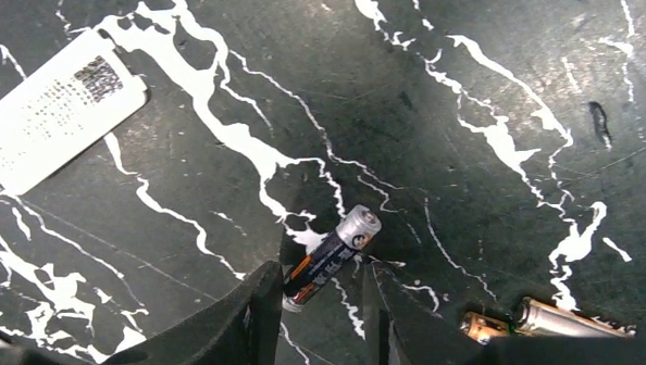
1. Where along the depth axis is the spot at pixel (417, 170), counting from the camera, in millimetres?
136
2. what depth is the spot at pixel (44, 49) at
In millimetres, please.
141
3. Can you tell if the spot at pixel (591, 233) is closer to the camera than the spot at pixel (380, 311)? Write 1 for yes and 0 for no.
0
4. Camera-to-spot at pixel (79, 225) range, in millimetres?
163
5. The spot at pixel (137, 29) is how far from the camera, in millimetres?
135
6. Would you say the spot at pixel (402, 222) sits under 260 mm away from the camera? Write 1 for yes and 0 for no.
1
